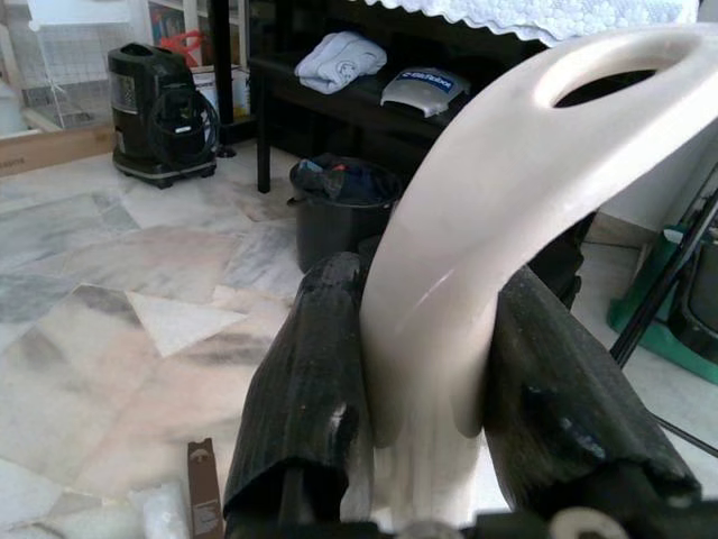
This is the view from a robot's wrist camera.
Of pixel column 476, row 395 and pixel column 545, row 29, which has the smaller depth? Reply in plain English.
Pixel column 476, row 395 is closer.
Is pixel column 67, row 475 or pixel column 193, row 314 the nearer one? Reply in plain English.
Pixel column 67, row 475 is closer to the camera.
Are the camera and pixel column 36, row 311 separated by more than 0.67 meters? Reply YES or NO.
YES
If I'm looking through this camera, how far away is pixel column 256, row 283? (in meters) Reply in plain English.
Looks like 1.175 meters.
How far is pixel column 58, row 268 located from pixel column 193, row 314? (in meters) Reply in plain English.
Best guess: 0.385 meters.
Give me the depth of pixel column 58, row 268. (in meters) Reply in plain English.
The depth is 1.116 meters.
